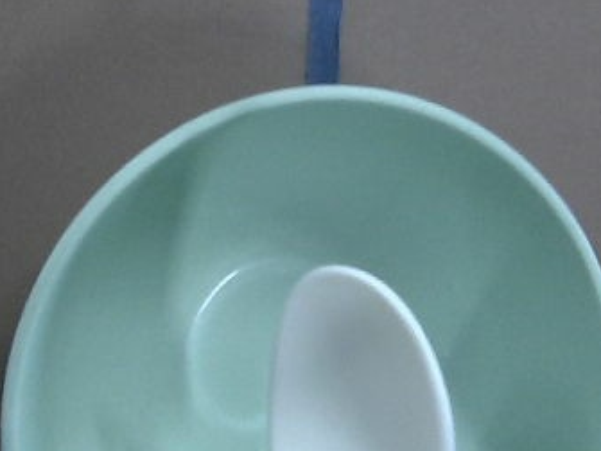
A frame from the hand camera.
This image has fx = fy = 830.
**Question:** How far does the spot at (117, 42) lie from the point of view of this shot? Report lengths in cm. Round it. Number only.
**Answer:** 22

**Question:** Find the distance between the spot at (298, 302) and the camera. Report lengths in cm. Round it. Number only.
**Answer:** 16

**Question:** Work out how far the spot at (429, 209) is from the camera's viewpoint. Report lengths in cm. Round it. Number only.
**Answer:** 21

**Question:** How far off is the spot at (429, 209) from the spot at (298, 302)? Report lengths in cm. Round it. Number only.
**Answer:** 7

